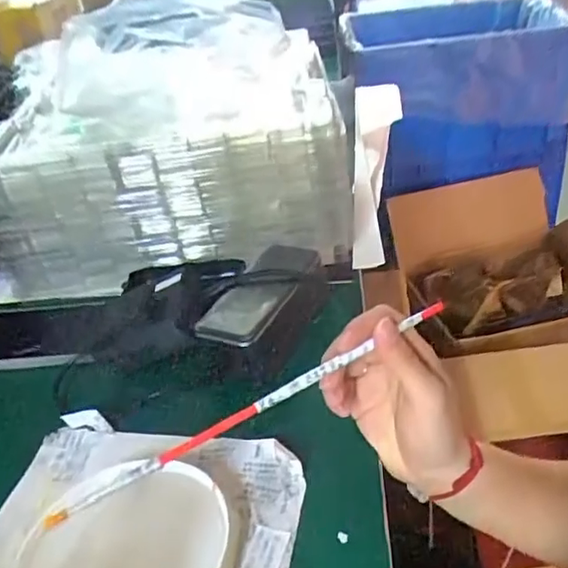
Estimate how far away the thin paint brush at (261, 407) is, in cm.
32.7
